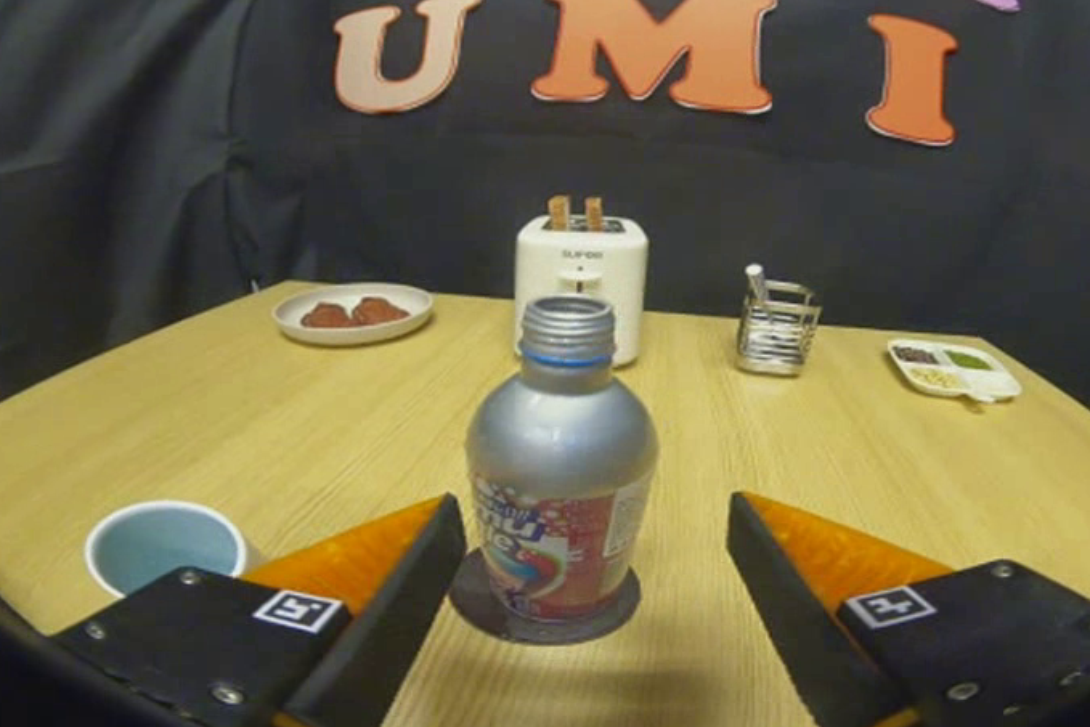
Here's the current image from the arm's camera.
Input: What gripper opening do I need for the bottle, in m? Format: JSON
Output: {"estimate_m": 0.065}
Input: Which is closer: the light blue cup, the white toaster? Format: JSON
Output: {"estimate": "light blue cup"}
